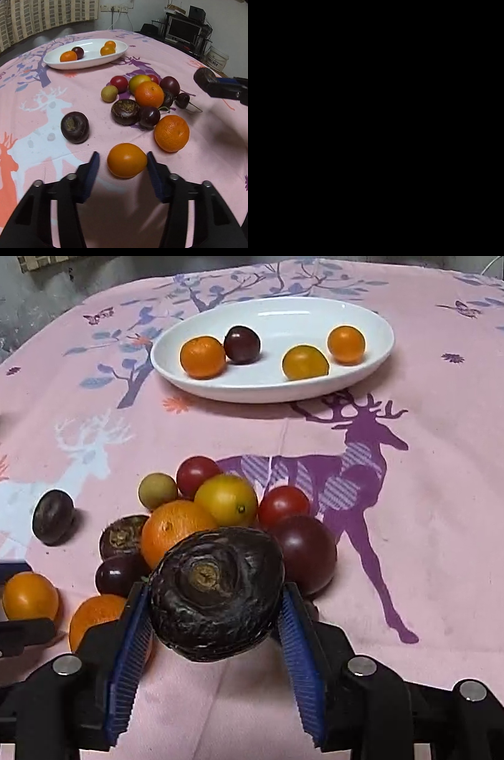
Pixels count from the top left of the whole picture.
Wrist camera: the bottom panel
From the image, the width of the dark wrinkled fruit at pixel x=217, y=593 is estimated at 1.6 in.
